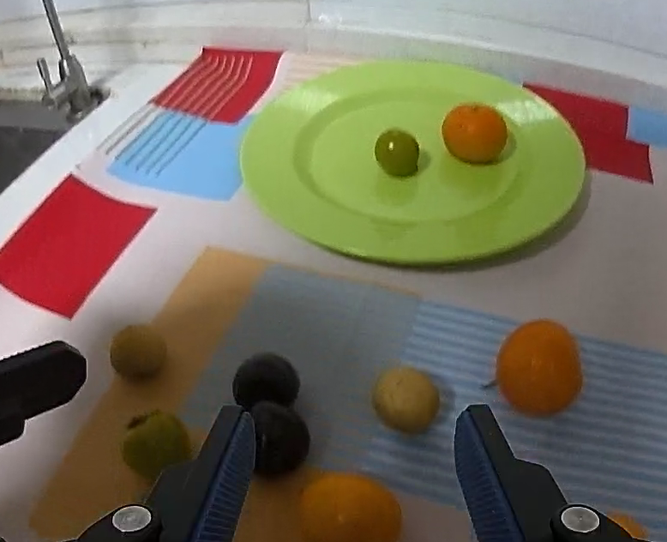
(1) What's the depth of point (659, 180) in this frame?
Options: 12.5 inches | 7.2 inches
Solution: 12.5 inches
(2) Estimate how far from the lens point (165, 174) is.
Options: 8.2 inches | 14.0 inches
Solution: 14.0 inches
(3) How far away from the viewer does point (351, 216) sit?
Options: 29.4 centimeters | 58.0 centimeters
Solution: 29.4 centimeters
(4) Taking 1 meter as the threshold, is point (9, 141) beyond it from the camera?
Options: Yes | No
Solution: No
